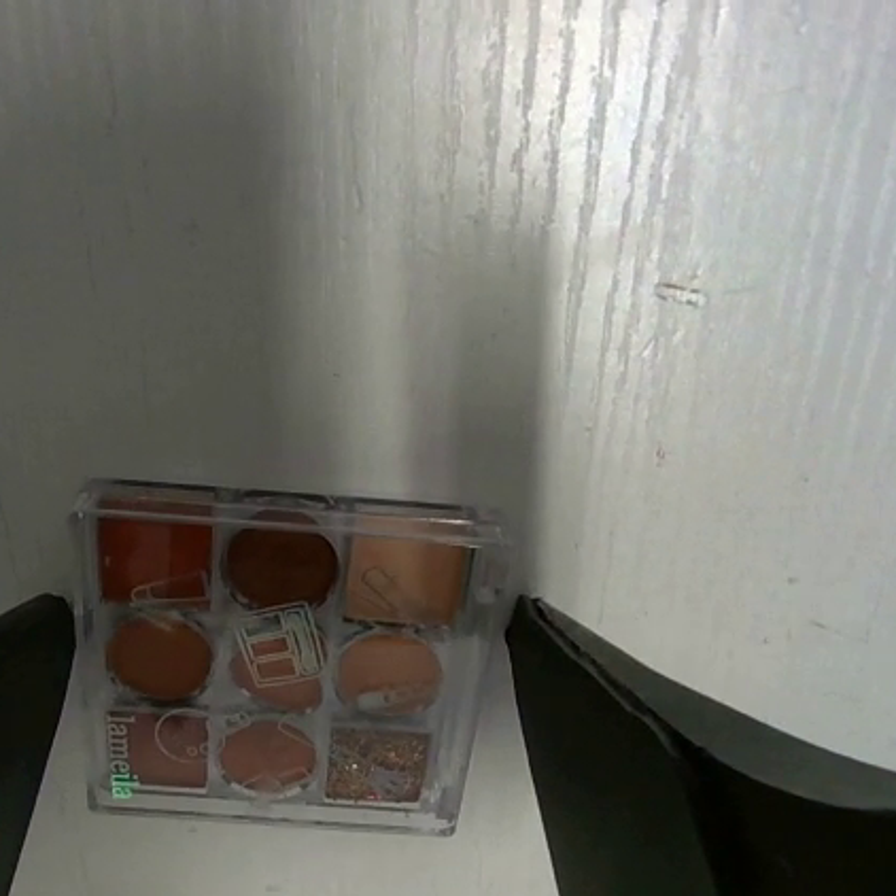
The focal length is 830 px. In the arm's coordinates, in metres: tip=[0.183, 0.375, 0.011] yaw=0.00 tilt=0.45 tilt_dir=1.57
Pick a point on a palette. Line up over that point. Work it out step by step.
Palette: at (279, 652)
Going straight down, the gripper lands at: (290, 614)
Gap right in the image ≈ -0.001 m
Gap up in the image ≈ -0.004 m
Image right, in the arm's axes = (cos(yaw), sin(yaw)) = (cos(0.00), sin(0.00)) = (1.000, 0.000)
Image up, in the arm's axes = (-sin(yaw), cos(yaw)) = (0.000, 1.000)
Move = gap right × image right + gap up × image up = -0.001 × (1.000, 0.000) + (-0.004) × (0.000, 1.000) = (-0.001, -0.004) m
Target = tip + move = (0.183, 0.375) + (-0.001, -0.004) = (0.182, 0.371) m
Distance to move = √((-0.001)² + (-0.004)²) = 0.004 m
Lined up to begin with (within 0.02 m)? 0.004 < 0.02, so yes
